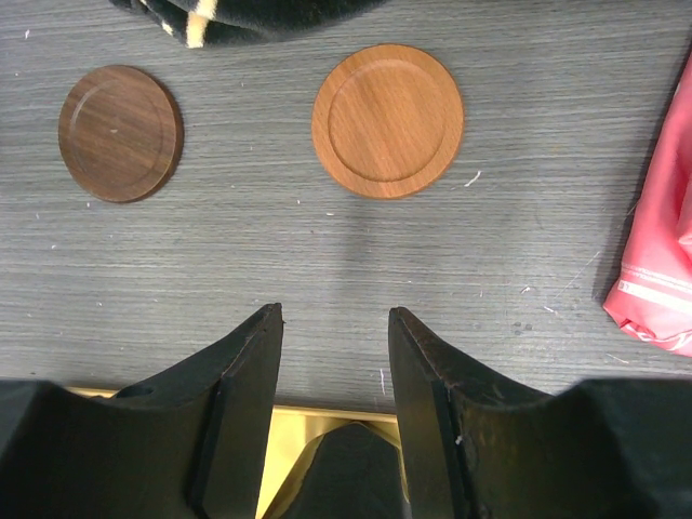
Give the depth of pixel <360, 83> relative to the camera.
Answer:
Approx. 25.0 centimetres.
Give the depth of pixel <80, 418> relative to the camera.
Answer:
Approx. 4.1 centimetres.
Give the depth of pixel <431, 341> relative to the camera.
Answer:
Approx. 10.7 centimetres.
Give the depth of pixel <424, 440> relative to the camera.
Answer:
Approx. 8.5 centimetres.
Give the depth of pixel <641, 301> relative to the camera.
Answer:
Approx. 20.8 centimetres.
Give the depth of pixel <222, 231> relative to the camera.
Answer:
Approx. 27.9 centimetres.
